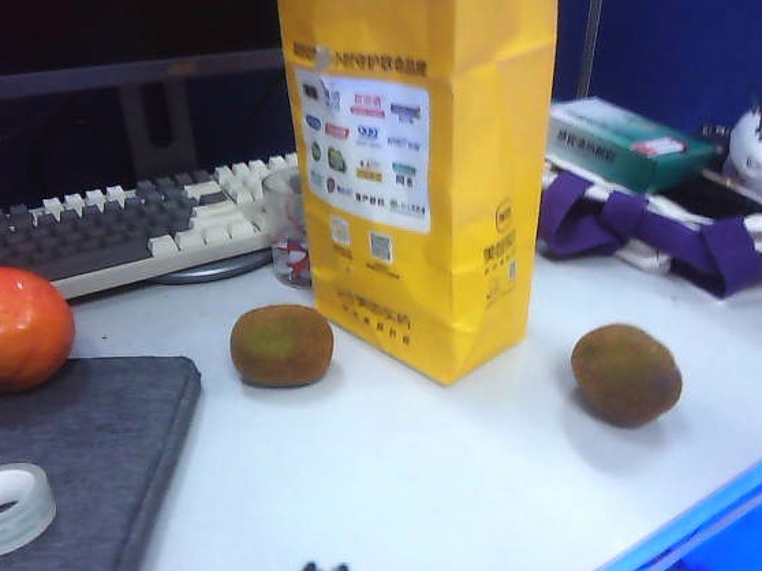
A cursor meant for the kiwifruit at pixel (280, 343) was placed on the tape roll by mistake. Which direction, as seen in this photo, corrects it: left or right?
right

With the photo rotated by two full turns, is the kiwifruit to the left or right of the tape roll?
right

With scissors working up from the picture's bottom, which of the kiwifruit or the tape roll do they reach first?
the tape roll

